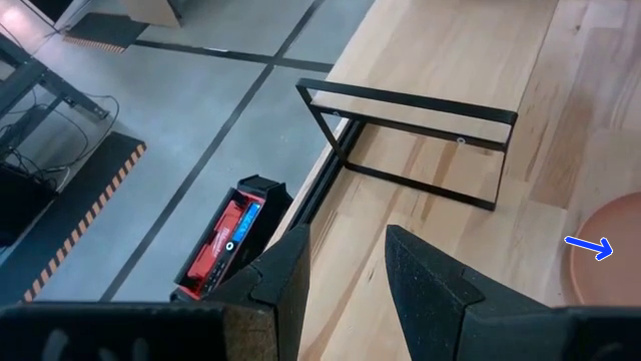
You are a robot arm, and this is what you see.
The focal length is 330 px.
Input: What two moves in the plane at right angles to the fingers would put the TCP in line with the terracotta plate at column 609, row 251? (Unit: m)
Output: 0.274 meters right, 0.117 meters down.
